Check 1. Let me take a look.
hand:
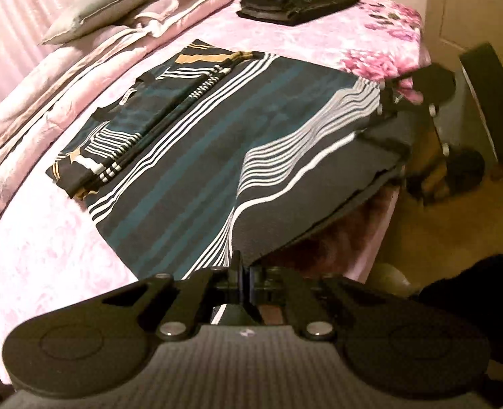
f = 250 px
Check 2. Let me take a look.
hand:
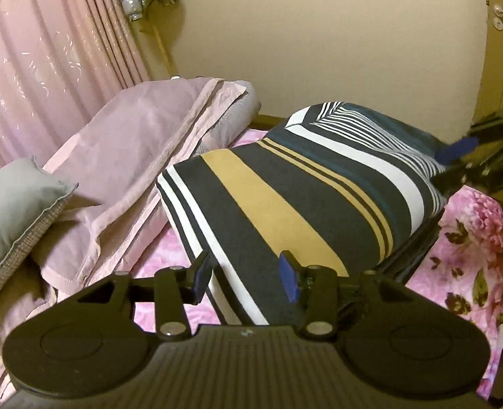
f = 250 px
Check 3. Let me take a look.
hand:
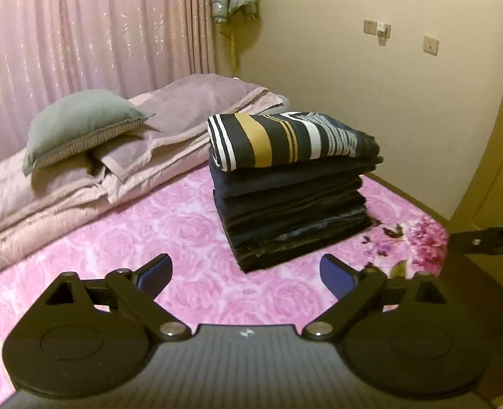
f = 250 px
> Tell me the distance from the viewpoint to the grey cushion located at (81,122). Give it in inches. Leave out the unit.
21.2
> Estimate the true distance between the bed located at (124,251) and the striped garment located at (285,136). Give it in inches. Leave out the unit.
18.4
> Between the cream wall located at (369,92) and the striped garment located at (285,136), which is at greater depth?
cream wall
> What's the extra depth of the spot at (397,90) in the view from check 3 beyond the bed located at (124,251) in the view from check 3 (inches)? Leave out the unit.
26.3
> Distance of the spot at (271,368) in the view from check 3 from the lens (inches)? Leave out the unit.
1.9
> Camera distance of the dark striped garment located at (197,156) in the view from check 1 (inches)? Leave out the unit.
13.4
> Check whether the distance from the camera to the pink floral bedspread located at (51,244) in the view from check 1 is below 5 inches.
No.
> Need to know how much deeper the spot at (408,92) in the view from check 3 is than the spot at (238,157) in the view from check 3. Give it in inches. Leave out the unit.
30.3
